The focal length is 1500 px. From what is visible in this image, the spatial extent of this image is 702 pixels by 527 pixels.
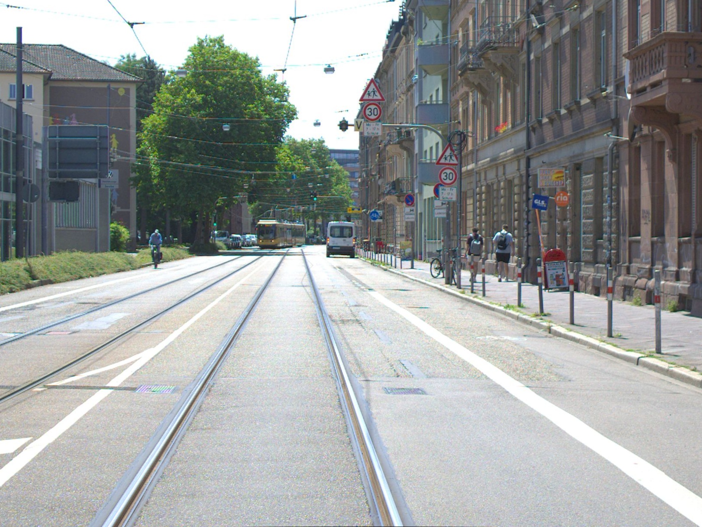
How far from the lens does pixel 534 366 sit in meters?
17.9

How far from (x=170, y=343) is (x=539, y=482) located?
1163cm

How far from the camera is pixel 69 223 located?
79.2 metres

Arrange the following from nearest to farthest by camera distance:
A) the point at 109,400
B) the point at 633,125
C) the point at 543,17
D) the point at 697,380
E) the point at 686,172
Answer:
the point at 109,400, the point at 697,380, the point at 686,172, the point at 633,125, the point at 543,17

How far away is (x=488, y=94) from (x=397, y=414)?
4914cm

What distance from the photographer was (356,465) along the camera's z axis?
996cm

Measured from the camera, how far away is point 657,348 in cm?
2017

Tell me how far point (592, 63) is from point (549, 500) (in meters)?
31.8

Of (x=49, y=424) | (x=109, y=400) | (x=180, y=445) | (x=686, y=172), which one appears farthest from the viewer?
(x=686, y=172)

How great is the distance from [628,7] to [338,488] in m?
26.3

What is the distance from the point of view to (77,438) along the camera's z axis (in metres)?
11.2

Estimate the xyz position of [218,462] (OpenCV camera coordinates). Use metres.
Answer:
(-0.89, 1.32, 10.07)

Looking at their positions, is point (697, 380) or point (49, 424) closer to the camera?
point (49, 424)

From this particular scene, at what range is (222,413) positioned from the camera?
1278 centimetres

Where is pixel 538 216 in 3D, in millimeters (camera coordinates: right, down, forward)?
(6069, -1511, 48706)

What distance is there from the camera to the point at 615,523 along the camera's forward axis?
8078mm

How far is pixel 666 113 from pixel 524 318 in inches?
186

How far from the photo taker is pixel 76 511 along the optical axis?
27.4 ft

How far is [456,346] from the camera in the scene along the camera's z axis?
20766mm

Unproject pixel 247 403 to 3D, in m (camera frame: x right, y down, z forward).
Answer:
(-0.93, 1.25, 13.52)

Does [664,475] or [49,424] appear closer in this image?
[664,475]

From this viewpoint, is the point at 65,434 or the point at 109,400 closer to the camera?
the point at 65,434

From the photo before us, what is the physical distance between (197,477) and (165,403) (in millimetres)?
4090
